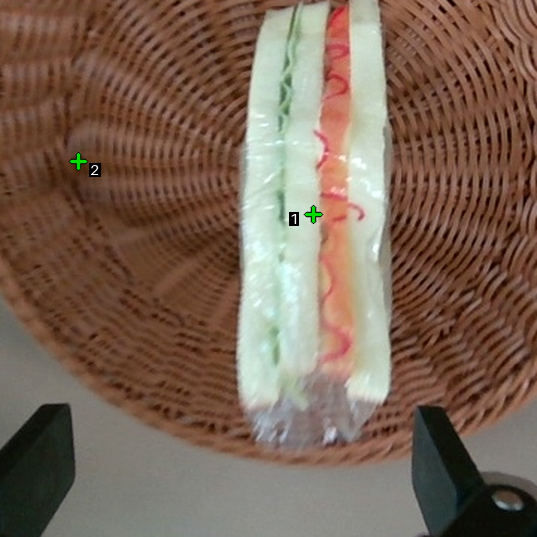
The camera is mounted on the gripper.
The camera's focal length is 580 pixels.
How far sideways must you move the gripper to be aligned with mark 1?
2.0 cm right

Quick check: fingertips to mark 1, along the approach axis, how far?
3.7 cm

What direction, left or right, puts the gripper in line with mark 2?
left

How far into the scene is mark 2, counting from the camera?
29.2 cm

